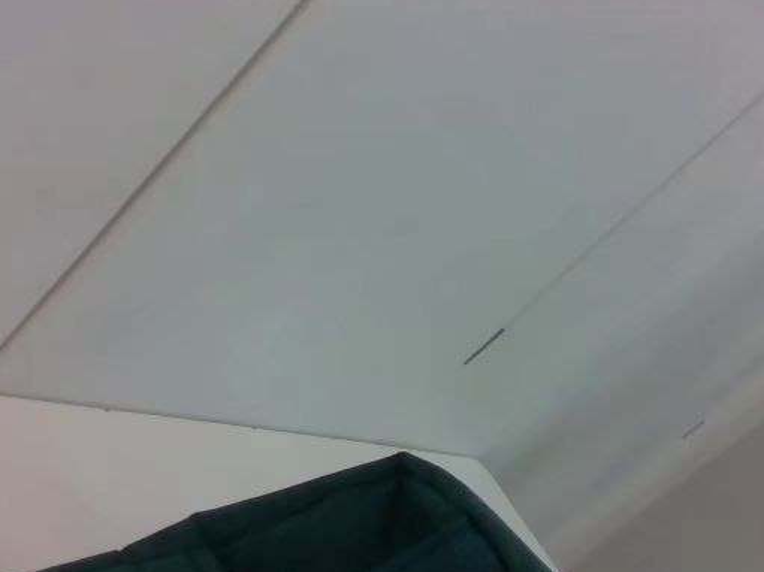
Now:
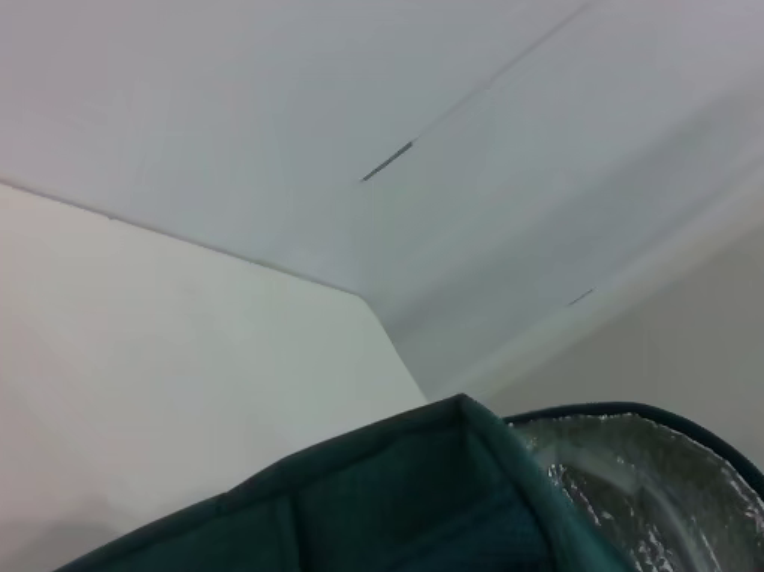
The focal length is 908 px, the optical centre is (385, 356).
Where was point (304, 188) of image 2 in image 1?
[413, 377]
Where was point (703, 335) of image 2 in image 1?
out of view
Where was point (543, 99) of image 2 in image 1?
[619, 278]
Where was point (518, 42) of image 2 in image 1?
[588, 241]
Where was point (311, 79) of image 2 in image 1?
[413, 298]
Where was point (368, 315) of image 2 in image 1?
[481, 473]
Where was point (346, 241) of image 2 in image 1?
[454, 412]
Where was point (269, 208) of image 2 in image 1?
[385, 395]
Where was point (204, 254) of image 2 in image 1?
[332, 440]
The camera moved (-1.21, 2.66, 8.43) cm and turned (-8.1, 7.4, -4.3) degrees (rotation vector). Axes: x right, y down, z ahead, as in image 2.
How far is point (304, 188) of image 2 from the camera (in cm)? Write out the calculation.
Same point in image 1: (413, 377)
Lens distortion: small
With the camera's turn undone = (413, 377) rotated by (8.1, -7.4, 4.3) degrees = (298, 245)
Disparity in y = 245 - 188 = 57 px
Pixels from centre = 245 - 356 = -111 px
Depth = (focal length * move down - pixels from centre * move ahead) / disparity = (908 * 2.66 - (-111) * 8.43) / 57 = (2415.28 - (-935.73)) / 57 = 3351.01 / 57 = 58.8 cm
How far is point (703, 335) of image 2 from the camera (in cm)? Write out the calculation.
Same point in image 1: out of view, so can't triangulate
Depth by eye ≈ 143.5 cm
